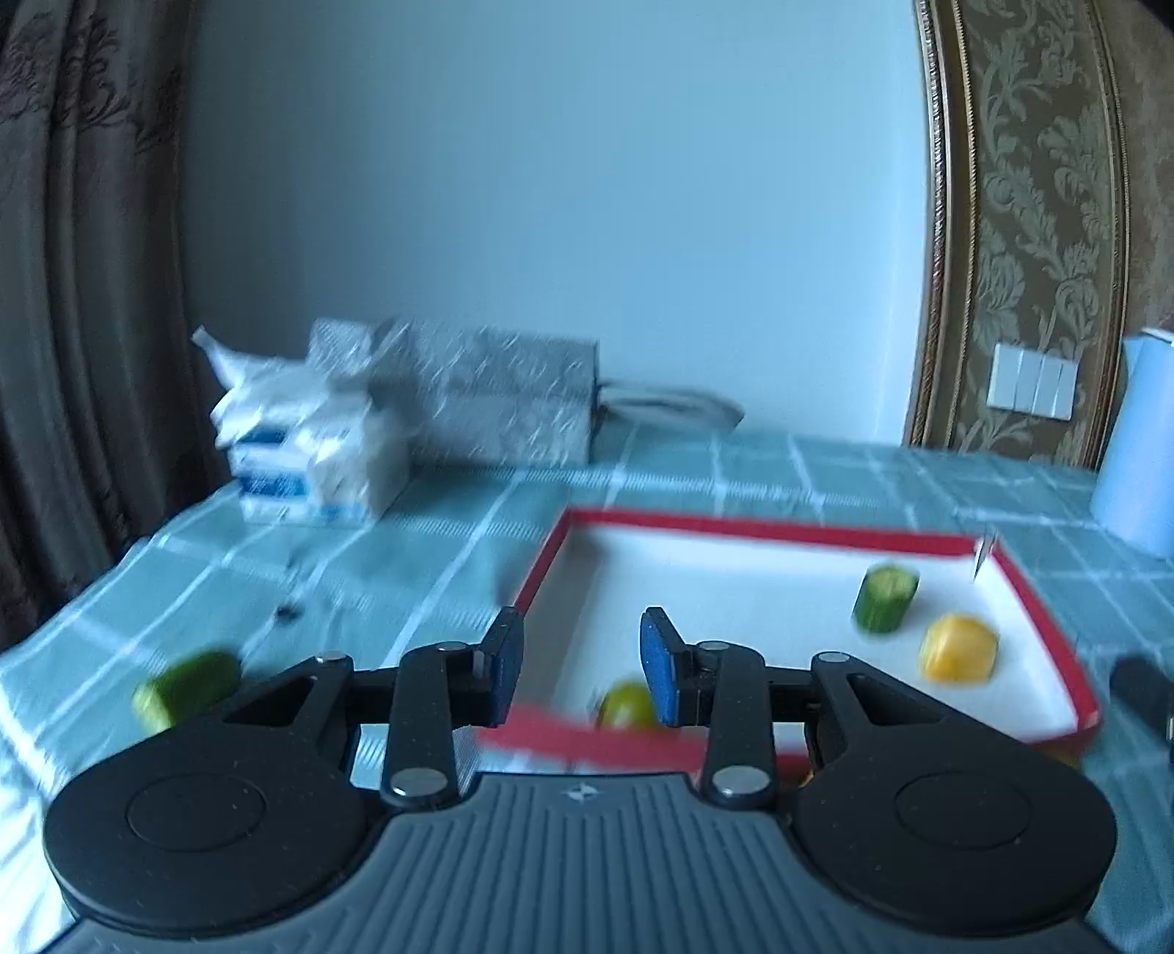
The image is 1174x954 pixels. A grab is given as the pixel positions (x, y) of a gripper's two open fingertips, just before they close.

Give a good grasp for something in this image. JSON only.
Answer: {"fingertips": [[911, 651], [997, 663]]}

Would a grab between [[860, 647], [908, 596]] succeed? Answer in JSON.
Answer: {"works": true}

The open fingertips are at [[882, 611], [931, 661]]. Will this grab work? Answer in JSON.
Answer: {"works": false, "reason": "finger_hits_object"}

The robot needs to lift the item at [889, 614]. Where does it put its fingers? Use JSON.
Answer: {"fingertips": [[839, 601], [918, 630]]}

